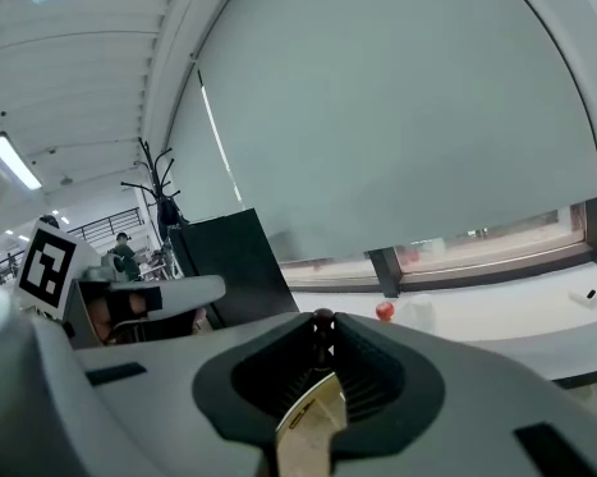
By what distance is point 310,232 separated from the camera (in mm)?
1005

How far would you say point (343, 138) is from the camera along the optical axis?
26.92 inches

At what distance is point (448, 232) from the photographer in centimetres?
54.3

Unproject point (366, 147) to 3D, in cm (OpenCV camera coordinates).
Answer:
(24.5, -33.6, 63.6)

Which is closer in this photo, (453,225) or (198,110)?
(453,225)

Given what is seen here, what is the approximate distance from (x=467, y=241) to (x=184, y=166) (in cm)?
264.9

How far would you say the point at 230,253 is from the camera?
803 millimetres

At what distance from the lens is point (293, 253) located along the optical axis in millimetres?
1173

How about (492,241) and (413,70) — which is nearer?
(413,70)

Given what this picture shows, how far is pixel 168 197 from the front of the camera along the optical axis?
1.06m

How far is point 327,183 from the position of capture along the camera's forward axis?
2.683 ft

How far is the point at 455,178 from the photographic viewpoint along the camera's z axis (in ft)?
1.53

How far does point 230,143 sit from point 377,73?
3.424ft

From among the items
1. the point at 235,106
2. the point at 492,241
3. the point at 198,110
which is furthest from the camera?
the point at 198,110

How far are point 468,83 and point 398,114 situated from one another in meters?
0.25

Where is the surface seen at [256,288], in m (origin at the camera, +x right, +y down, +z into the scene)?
(-0.188, 0.220, 0.854)

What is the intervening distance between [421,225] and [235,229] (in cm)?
74.6

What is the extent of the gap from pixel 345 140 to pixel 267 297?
75.7 centimetres

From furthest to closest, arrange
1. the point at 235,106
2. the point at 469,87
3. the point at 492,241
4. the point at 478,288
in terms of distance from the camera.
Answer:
the point at 235,106
the point at 492,241
the point at 478,288
the point at 469,87

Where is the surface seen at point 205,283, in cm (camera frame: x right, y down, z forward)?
(-8.8, 4.3, 17.7)

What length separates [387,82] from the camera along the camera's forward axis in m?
0.48

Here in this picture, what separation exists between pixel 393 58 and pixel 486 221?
2.072ft

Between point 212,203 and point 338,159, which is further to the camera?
point 212,203
